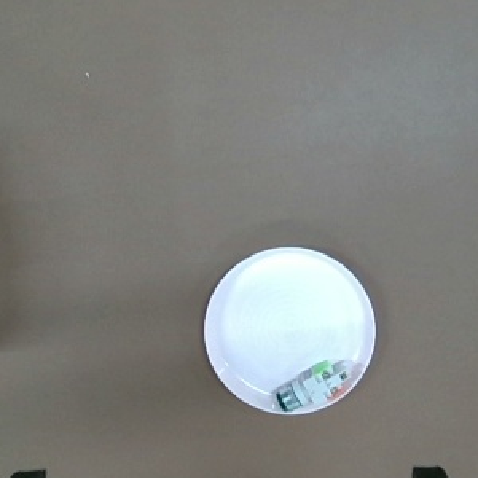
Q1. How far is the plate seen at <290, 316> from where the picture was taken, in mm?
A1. Its depth is about 674mm.

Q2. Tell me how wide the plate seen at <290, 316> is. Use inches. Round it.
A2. I'd say 7in.

